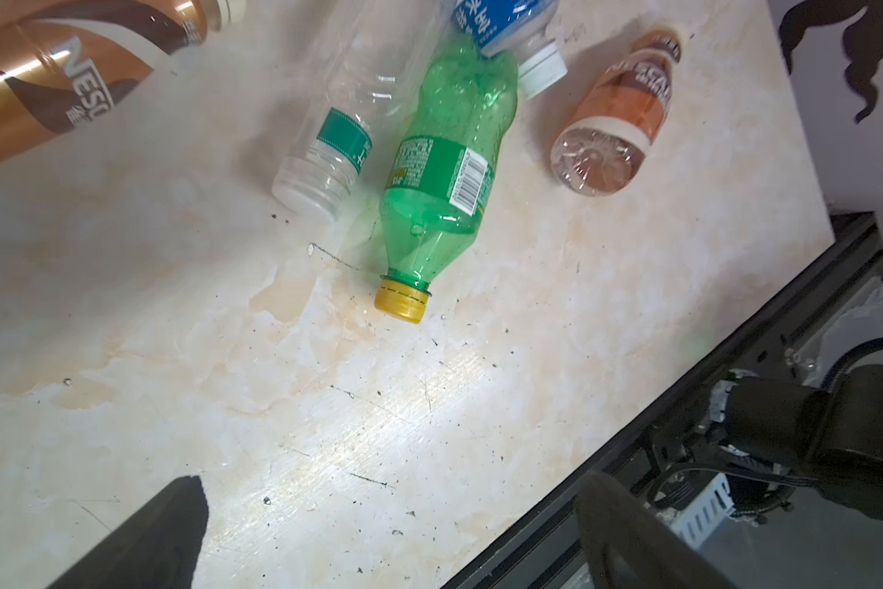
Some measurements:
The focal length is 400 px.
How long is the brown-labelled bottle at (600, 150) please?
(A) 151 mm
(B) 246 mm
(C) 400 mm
A
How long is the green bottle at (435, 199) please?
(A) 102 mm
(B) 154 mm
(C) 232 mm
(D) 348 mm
B
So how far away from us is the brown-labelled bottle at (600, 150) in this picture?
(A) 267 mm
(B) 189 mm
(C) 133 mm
A
